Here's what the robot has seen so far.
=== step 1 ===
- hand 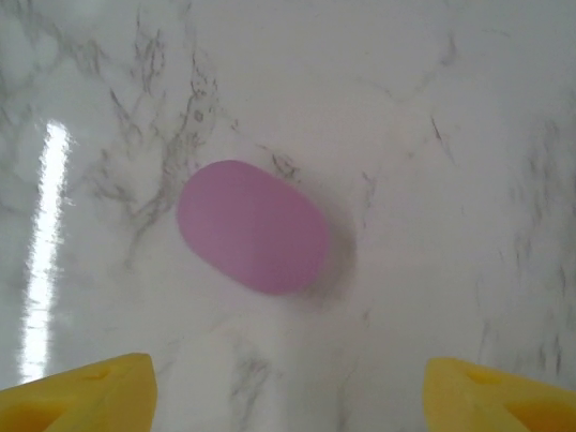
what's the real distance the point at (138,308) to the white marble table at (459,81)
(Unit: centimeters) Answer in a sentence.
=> I'd say 17.4 cm.
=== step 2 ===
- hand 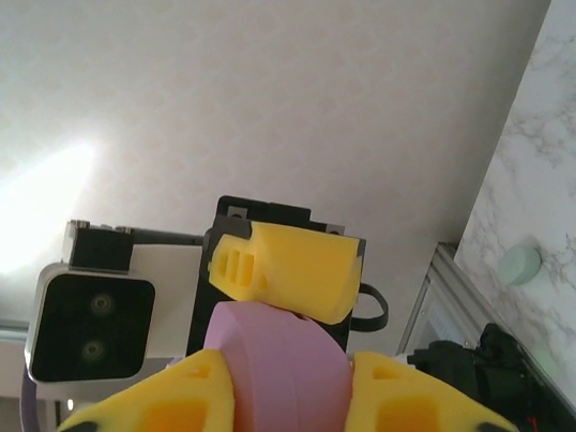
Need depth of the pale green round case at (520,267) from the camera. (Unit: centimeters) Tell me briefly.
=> Roughly 52.9 cm from the viewpoint.
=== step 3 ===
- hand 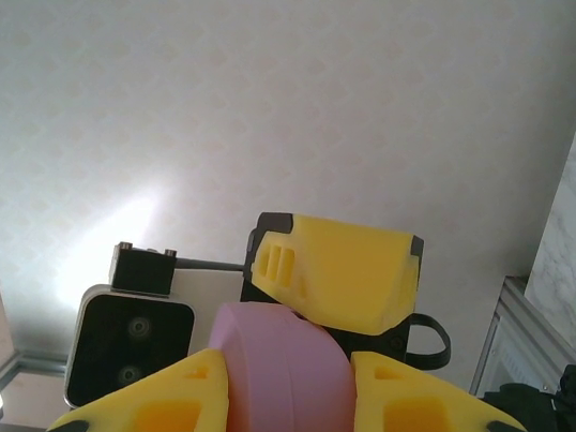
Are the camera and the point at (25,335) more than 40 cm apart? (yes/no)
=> yes
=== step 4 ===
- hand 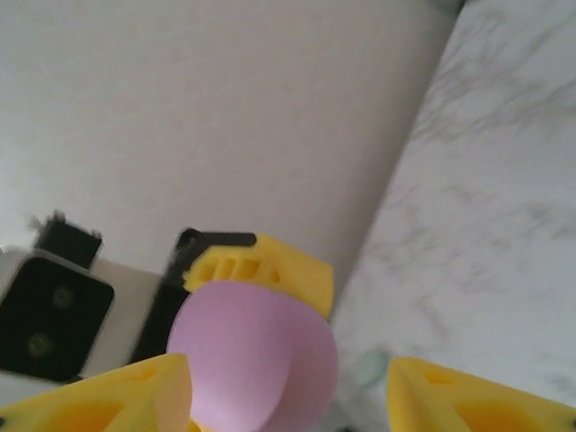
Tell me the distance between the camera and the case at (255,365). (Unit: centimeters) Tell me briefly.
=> 10.9 cm, roughly.
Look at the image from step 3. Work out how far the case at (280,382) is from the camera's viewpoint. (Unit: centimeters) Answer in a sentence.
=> I'd say 7.4 cm.
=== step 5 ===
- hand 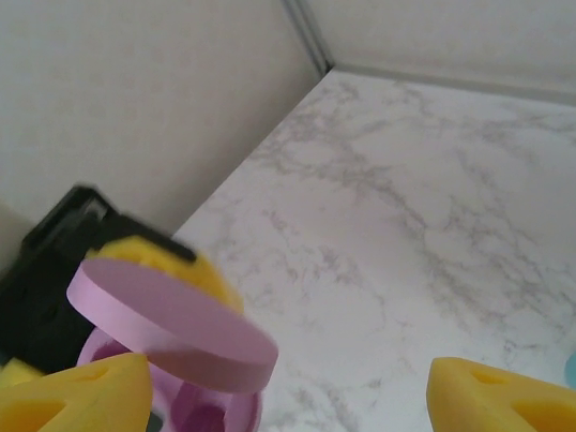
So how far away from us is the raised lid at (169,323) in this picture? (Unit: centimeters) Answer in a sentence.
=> It's about 9.7 cm away.
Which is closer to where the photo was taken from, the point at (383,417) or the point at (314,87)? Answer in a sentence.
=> It's the point at (383,417).
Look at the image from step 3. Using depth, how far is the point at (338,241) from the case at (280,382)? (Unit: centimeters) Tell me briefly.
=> Just about 4.1 cm.
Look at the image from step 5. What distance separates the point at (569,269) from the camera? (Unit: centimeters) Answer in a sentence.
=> Its depth is about 41.8 cm.
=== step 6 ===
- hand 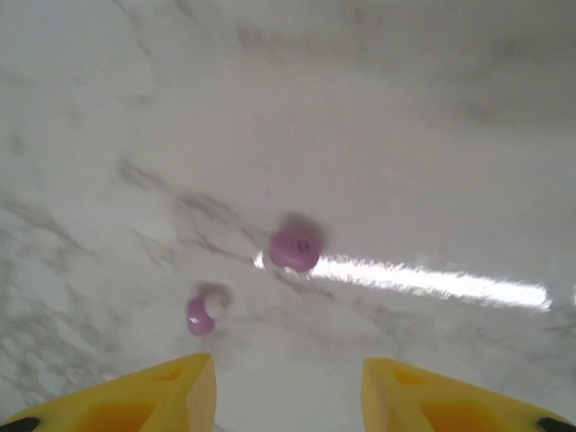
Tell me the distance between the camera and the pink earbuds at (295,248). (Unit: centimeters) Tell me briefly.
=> 17.1 cm.
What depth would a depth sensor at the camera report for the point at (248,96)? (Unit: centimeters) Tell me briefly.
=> Close to 16.9 cm.
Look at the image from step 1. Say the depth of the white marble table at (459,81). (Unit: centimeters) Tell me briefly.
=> Maybe 19.6 cm.
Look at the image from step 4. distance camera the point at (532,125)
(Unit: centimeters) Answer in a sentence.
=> It's roughly 52.0 cm from the lens.
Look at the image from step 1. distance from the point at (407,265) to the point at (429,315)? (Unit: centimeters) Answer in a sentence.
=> They're about 2.2 cm apart.
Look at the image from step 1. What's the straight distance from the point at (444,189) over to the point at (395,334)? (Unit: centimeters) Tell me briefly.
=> Around 6.6 cm.
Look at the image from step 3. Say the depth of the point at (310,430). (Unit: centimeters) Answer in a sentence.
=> The depth is 6.0 cm.
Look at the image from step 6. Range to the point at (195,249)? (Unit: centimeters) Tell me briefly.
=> 21.2 cm or so.
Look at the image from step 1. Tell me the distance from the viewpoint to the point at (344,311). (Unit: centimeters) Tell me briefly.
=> About 17.4 cm from the camera.
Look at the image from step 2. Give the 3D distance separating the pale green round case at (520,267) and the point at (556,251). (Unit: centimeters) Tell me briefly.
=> Around 4.5 cm, point to point.
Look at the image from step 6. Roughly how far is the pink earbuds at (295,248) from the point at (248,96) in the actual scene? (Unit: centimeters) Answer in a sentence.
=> My estimate is 6.4 cm.
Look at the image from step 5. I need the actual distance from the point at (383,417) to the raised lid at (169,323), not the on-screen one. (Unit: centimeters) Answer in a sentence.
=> That's roughly 38.2 cm.
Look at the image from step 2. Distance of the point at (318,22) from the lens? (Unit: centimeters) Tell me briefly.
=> Estimated at 61.0 cm.
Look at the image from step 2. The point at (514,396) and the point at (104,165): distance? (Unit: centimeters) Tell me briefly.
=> Roughly 64.7 cm in a straight line.
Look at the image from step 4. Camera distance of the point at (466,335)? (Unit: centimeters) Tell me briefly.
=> Maybe 50.4 cm.
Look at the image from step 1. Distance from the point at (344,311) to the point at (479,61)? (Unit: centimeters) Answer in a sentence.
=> It's about 13.3 cm.
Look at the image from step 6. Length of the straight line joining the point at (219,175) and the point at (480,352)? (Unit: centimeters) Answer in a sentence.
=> I get 13.0 cm.
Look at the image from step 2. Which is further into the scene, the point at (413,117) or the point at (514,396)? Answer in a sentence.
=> The point at (413,117) lies farther out.
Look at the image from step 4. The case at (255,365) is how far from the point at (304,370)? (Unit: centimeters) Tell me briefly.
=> Close to 1.3 cm.
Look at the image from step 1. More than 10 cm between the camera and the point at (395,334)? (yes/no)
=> yes
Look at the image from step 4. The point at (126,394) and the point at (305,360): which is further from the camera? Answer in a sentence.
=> That's the point at (305,360).
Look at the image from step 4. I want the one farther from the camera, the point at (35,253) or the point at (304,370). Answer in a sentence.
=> I'd go with the point at (35,253).
